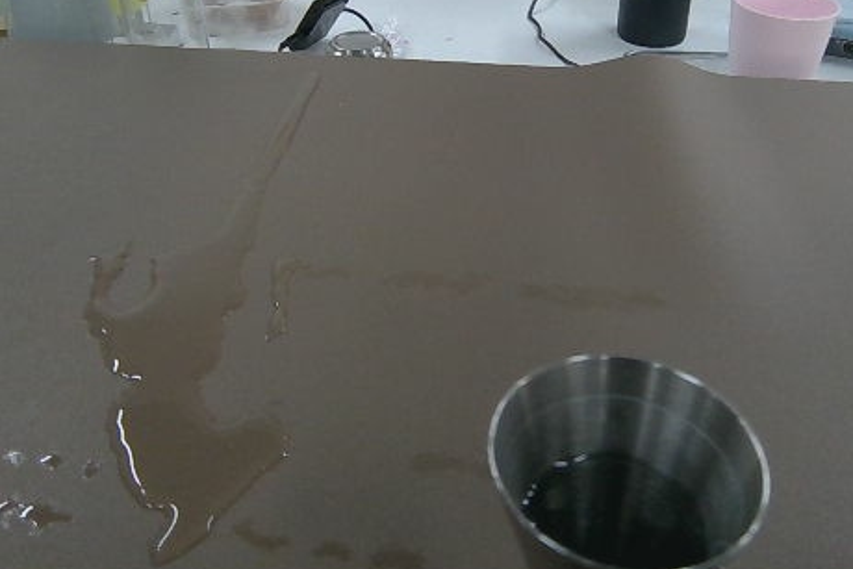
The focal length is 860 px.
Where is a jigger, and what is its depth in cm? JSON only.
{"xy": [631, 488], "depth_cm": 16.8}
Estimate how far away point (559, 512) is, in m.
0.171
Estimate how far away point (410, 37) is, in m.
0.881
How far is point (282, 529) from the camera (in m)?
0.267
